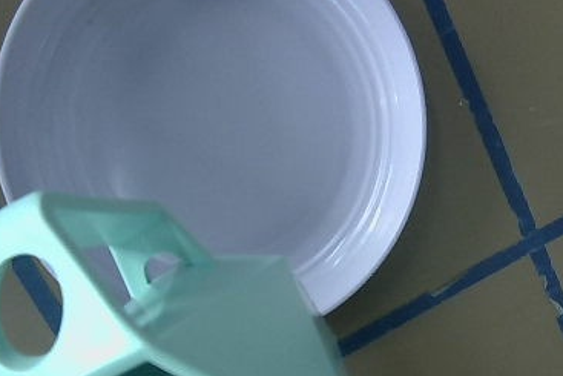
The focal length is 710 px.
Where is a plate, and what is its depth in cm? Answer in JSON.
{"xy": [206, 65], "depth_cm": 33.7}
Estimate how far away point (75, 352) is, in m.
0.132
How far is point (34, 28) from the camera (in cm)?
30.9
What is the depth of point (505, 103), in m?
0.366
